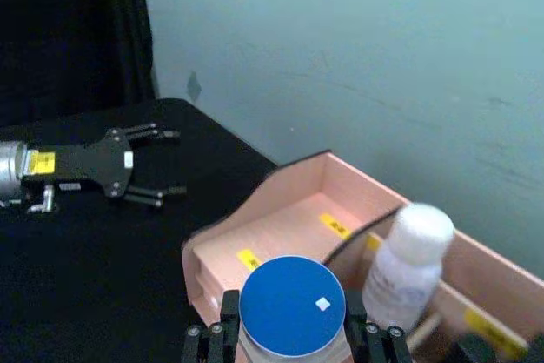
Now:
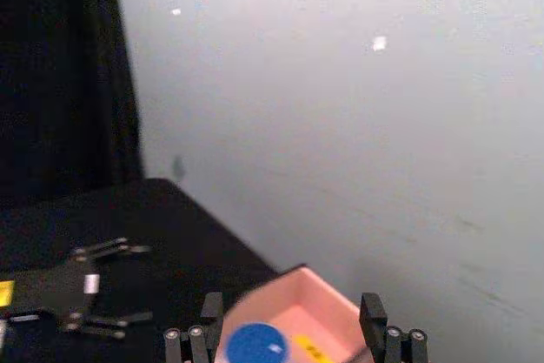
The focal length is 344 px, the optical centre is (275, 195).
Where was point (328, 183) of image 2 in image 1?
[351, 79]
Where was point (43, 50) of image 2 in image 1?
out of view
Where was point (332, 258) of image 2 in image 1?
[352, 158]
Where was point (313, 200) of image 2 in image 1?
[335, 100]
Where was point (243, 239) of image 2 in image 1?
[261, 152]
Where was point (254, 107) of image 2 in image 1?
[276, 6]
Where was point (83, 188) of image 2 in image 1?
[98, 109]
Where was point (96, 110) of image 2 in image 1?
[106, 26]
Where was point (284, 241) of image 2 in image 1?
[303, 147]
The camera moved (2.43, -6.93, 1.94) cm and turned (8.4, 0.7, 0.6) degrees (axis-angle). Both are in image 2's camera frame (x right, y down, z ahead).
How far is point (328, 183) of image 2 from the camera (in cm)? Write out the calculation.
Match in image 1: (351, 79)
Lens distortion: small
Corrected for the turn = (351, 79) rotated by (-8.4, -0.7, -0.6) degrees = (343, 132)
Disparity in y = 132 - 183 = -51 px
Pixels from centre = 132 - 195 = -63 px
Depth = (focal length * move down - pixels from centre * move ahead) / disparity = (344 * (-6.93) - (-63) * 1.94) / (-51) = (-2383.92 - (-122.22)) / (-51) = -2261.7 / (-51) = 44.3 cm
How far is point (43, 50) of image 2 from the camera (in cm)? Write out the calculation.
Match in image 1: out of view, so can't triangulate
Depth: about 73.2 cm
